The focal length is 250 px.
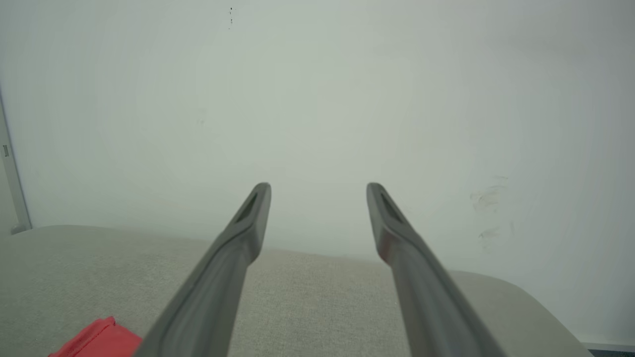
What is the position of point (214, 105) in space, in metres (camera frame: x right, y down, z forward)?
(-0.267, -0.183, 0.635)

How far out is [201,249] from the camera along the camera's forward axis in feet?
1.61

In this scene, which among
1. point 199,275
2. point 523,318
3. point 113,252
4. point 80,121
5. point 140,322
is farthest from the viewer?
point 80,121

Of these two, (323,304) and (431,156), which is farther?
(431,156)

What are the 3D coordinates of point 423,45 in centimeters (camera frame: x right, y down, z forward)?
(24.2, -29.0, 53.8)

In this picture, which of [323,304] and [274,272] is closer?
[323,304]

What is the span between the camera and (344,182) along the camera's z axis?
626 millimetres

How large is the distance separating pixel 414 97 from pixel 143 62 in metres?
0.71

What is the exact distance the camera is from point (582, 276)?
580 mm

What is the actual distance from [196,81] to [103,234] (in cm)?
43.0

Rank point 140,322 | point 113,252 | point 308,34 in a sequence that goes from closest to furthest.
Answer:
point 140,322, point 113,252, point 308,34

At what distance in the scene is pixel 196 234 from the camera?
71.9cm

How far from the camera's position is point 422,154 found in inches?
22.98

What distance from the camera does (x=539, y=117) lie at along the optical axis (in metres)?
0.53

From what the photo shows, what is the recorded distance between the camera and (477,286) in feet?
1.43

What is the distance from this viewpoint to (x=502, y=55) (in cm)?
51.8

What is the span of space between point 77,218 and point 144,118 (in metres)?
0.47

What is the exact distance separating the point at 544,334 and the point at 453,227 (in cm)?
29.9

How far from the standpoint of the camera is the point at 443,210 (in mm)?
603

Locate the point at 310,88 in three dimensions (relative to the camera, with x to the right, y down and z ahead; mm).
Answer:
(-14, -211, 592)

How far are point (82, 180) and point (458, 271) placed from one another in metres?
1.09

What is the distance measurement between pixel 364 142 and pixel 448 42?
0.28 m
